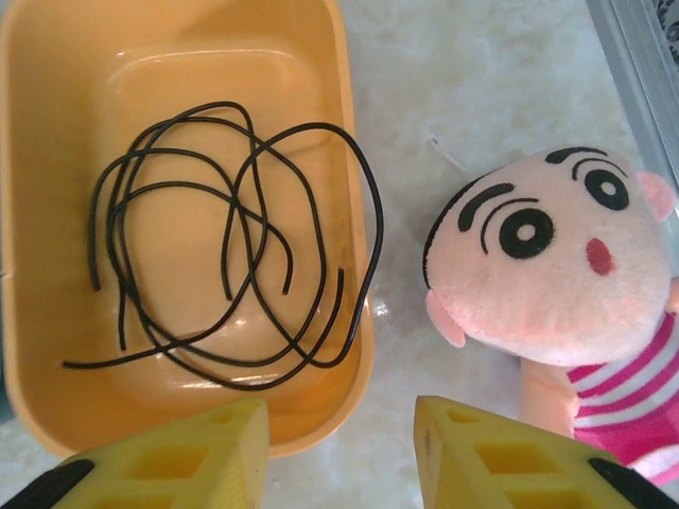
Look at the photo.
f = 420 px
**Question:** camera to the spot at <499, 107> distance pls
Give it in cm. Say it as you would aloud.
**Answer:** twenty-seven centimetres

**Question:** Where along the depth axis is the pink plush doll at <552, 276>, counting from the camera? Give it in cm. Say it as you would aloud.
**Answer:** seventeen centimetres

**Question:** When you look at this picture and think about how far things are from the camera, which would you say is nearer, the spot at <450, 46> or the yellow tub at <64, 403>?
**Answer:** the yellow tub at <64, 403>

**Question:** Are the camera and the spot at <179, 79> separated by more than 12 centimetres?
**Answer:** yes

**Question:** Say how far the pink plush doll at <552, 276> is from the yellow tub at <64, 403>. Give it in cm. Say it as you would aloud.
**Answer:** twenty-three centimetres

**Question:** I need to know: is the spot at <640, 327> over 40 centimetres from the camera?
**Answer:** no

**Question:** How far does the spot at <503, 183> lie from the point of view of this shot? Give it in cm. Say it as you would aloud.
**Answer:** nineteen centimetres

**Question:** Please tell me the depth of the spot at <10, 344> as seen from the camera. Give it in cm. Say it as you would aloud.
**Answer:** eighteen centimetres

